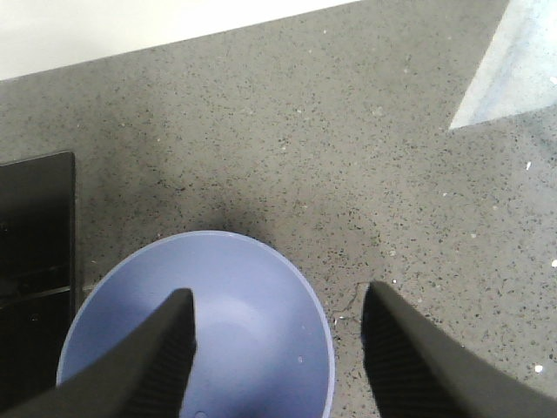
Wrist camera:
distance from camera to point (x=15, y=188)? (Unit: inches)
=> Around 14.6 in
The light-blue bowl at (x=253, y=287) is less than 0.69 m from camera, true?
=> Yes
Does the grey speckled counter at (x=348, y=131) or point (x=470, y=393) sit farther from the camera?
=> The grey speckled counter at (x=348, y=131)
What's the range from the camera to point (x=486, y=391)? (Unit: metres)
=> Around 0.066 m
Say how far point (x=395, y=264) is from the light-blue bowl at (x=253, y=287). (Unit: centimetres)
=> Around 10.8 cm
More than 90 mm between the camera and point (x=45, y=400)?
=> No
